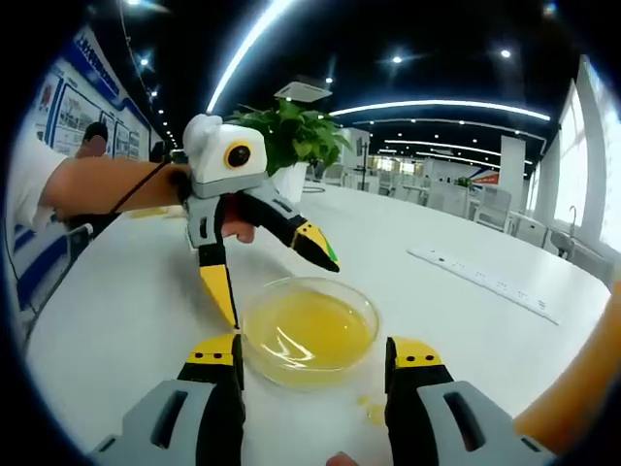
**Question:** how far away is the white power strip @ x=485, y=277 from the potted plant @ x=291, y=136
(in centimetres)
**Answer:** 51.4

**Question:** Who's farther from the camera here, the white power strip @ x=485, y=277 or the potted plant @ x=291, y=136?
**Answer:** potted plant

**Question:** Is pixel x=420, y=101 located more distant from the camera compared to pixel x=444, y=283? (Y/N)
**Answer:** Y

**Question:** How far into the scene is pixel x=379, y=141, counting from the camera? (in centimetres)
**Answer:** 510.6

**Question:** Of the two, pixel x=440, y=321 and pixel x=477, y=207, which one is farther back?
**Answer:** pixel x=477, y=207

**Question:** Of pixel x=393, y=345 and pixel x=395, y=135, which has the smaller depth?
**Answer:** pixel x=393, y=345

